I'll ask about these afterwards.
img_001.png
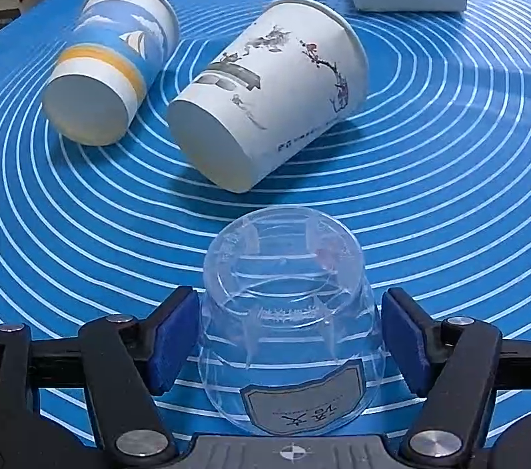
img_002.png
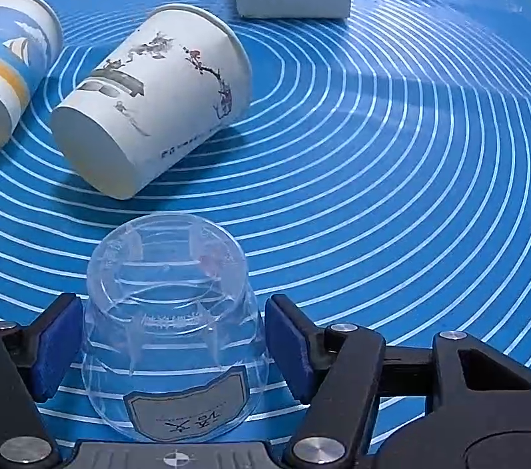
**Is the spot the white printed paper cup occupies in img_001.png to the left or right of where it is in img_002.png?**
right

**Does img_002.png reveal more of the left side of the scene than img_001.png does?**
no

